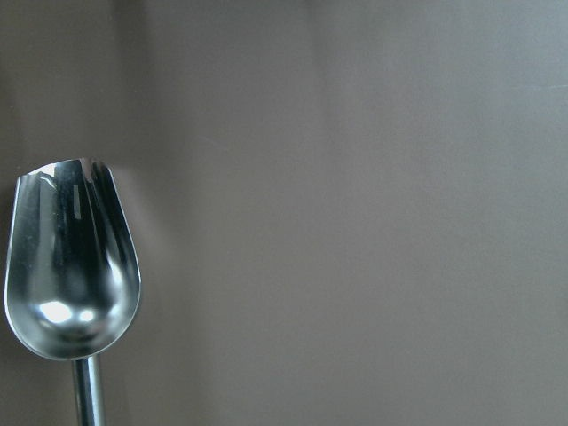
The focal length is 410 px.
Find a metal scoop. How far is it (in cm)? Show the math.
Position in the image: (72, 293)
Edges: (6, 285), (138, 296)
Span in the image = √((138 - 6)² + (296 - 285)²) = 132 px
True span ≈ 9.2 cm
Depth = focal length × true span / span in the image = 410 × 9.2 / 132 = 28.6 cm
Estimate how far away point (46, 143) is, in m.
0.32
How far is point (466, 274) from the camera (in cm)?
34.3
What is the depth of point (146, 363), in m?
0.34
